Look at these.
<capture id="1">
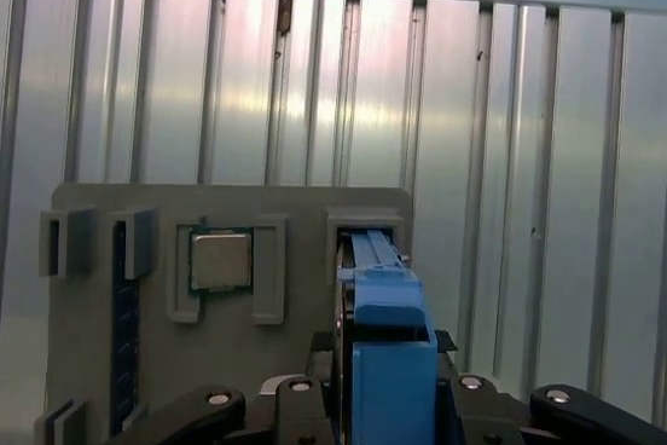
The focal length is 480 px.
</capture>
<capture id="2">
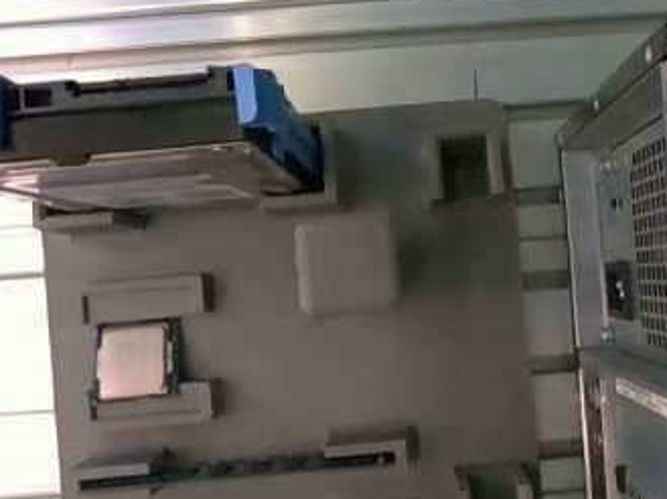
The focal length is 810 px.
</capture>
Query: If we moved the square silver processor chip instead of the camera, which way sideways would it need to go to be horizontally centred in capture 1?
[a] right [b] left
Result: a
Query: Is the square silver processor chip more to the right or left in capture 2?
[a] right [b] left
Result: b
